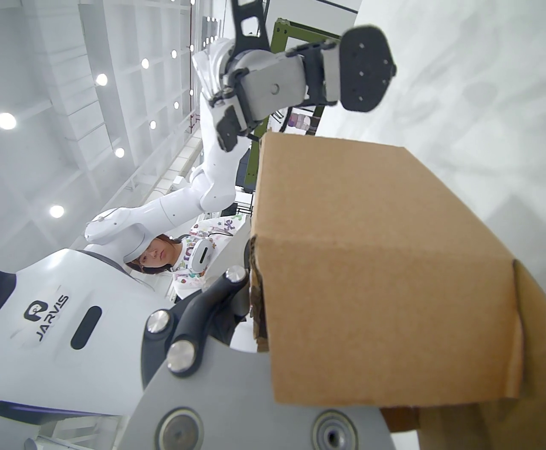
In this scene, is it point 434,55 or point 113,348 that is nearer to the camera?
point 434,55

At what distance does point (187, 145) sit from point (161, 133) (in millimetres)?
761

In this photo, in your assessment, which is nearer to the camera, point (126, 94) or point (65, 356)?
point (65, 356)

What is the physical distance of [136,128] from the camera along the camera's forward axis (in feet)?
15.27

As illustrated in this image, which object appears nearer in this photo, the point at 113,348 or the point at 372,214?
the point at 372,214

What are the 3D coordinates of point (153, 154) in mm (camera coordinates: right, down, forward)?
(-3038, -1442, 5287)

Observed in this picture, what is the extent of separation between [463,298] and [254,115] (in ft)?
0.59

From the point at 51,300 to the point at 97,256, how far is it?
13.8cm

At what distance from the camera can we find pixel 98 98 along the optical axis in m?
4.00

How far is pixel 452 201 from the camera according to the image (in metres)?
0.07

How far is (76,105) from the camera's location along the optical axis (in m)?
3.57

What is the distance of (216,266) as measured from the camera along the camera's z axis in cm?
9.0

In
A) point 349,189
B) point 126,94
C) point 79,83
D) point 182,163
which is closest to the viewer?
point 349,189

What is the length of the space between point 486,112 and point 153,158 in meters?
6.29

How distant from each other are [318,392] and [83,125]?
5522 millimetres

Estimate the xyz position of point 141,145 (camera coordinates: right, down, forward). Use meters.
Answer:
(-3.154, -1.575, 4.950)

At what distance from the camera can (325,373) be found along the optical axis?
48mm

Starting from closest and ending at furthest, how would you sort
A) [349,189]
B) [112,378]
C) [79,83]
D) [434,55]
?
[349,189]
[434,55]
[112,378]
[79,83]

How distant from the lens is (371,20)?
33.1 centimetres

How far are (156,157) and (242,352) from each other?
6.38 metres

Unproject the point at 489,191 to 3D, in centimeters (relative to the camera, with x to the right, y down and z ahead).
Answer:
(15.5, -1.2, 13.1)

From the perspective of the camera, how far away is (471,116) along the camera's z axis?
0.15 meters

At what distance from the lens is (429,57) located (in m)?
0.20
